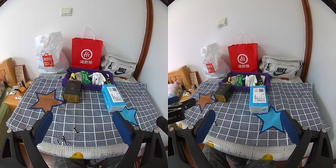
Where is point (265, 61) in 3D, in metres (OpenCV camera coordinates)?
(0.112, -0.189, 0.631)

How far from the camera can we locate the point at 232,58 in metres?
0.634

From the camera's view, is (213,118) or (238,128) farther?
(238,128)

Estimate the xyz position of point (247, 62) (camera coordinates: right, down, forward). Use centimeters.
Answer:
(-3.2, -17.3, 63.8)

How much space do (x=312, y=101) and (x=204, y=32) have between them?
1.123m

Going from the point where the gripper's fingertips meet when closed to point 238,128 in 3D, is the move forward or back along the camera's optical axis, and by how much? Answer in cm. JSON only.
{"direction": "forward", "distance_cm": 18.0}

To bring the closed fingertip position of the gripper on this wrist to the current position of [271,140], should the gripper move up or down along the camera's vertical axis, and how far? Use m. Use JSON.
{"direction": "down", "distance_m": 0.180}

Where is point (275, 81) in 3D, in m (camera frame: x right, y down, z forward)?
(0.186, -0.025, 0.618)

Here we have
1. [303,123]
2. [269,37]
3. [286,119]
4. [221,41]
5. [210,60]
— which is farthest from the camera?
[221,41]

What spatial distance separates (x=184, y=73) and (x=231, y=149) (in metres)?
1.071

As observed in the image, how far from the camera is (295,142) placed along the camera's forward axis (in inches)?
2.36

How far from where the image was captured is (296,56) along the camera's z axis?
66.9 cm

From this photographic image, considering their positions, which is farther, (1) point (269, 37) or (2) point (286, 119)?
(1) point (269, 37)

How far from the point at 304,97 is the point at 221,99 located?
20.58 inches

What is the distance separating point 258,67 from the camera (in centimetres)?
71.0

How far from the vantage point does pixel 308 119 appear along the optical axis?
0.301 meters

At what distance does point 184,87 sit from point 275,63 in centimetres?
131.7

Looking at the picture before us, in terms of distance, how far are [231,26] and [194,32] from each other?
469 mm

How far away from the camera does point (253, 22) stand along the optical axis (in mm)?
544

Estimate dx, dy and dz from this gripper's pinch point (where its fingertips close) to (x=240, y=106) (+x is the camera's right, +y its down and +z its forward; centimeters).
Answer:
(-5.4, 7.8, 29.5)

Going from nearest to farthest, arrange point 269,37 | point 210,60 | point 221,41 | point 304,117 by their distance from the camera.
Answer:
point 304,117 < point 210,60 < point 269,37 < point 221,41

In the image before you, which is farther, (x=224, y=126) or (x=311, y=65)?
(x=311, y=65)

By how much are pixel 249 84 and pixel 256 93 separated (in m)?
0.127

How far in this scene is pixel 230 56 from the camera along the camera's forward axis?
628mm

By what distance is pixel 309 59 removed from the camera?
60.0 centimetres

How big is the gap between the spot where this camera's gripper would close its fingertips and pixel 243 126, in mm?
243

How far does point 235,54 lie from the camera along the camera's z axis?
61.0 centimetres
